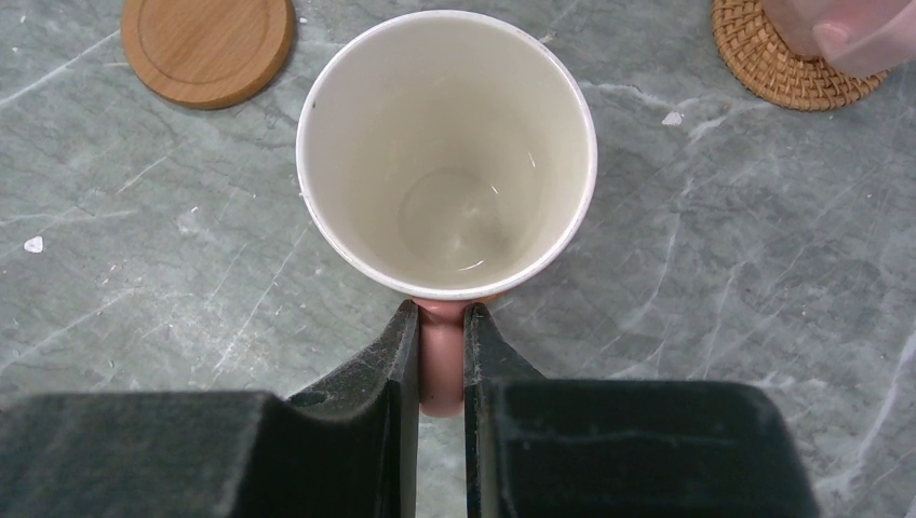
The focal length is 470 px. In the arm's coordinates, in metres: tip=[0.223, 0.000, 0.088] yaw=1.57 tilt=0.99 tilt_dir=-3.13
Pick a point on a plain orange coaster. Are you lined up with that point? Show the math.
Plain orange coaster: at (204, 45)
Going straight down, the gripper lands at: (448, 315)
Offset right in the image ≈ -0.132 m
Offset up in the image ≈ 0.139 m
Image right, in the arm's axes = (cos(yaw), sin(yaw)) = (cos(1.57), sin(1.57)) = (0.001, 1.000)
Image up, in the arm's axes = (-sin(yaw), cos(yaw)) = (-1.000, 0.001)
Move = offset right * image right + offset up * image up = -0.132 * (0.001, 1.000) + 0.139 * (-1.000, 0.001) = (-0.139, -0.132) m
New position = tip + move = (0.223, 0.000) + (-0.139, -0.132) = (0.084, -0.132) m
Distance to move = sqrt((-0.139)^2 + (-0.132)^2) = 0.192 m
Lined up (within 0.02 m)? 0.192 >= 0.02, so no
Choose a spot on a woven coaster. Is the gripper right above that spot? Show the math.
Woven coaster: at (799, 83)
Going straight down, the gripper lands at: (448, 315)
Offset right in the image ≈ 0.173 m
Offset up in the image ≈ 0.115 m
Image right, in the arm's axes = (cos(yaw), sin(yaw)) = (cos(1.57), sin(1.57)) = (0.001, 1.000)
Image up, in the arm's axes = (-sin(yaw), cos(yaw)) = (-1.000, 0.001)
Move = offset right * image right + offset up * image up = 0.173 * (0.001, 1.000) + 0.115 * (-1.000, 0.001) = (-0.115, 0.173) m
New position = tip + move = (0.223, 0.000) + (-0.115, 0.173) = (0.108, 0.173) m
Distance to move = sqrt((-0.115)^2 + 0.173^2) = 0.208 m
Lined up (within 0.02 m)? 0.208 >= 0.02, so no
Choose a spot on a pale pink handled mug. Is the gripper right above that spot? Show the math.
Pale pink handled mug: at (446, 146)
Going straight down, the gripper lands at: (448, 315)
Offset right in the image ≈ -0.003 m
Offset up in the image ≈ 0.068 m
Image right, in the arm's axes = (cos(yaw), sin(yaw)) = (cos(1.57), sin(1.57)) = (0.001, 1.000)
Image up, in the arm's axes = (-sin(yaw), cos(yaw)) = (-1.000, 0.001)
Move = offset right * image right + offset up * image up = -0.003 * (0.001, 1.000) + 0.068 * (-1.000, 0.001) = (-0.068, -0.003) m
New position = tip + move = (0.223, 0.000) + (-0.068, -0.003) = (0.155, -0.003) m
Distance to move = sqrt((-0.068)^2 + (-0.003)^2) = 0.068 m
Lined up (within 0.02 m)? 0.068 >= 0.02, so no
